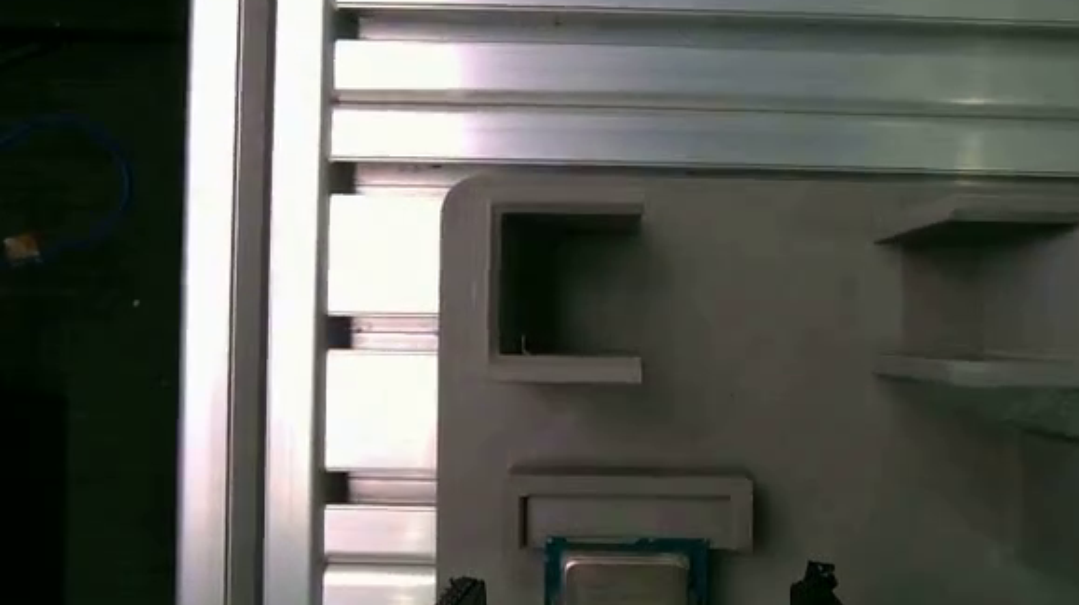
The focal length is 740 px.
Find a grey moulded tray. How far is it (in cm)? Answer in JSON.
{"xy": [999, 285], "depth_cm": 17.2}
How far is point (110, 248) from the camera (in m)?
1.044
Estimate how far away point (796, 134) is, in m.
0.191
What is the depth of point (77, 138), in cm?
104.6
